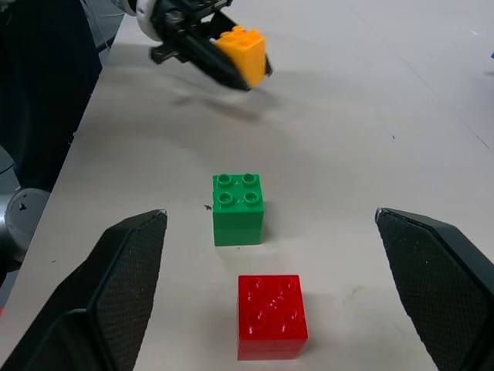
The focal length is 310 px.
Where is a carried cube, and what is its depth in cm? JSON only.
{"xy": [241, 56], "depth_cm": 26.5}
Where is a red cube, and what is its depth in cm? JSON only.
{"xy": [272, 316], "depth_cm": 13.8}
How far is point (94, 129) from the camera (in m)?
0.27
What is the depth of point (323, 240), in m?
0.20
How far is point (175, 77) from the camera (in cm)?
33.3
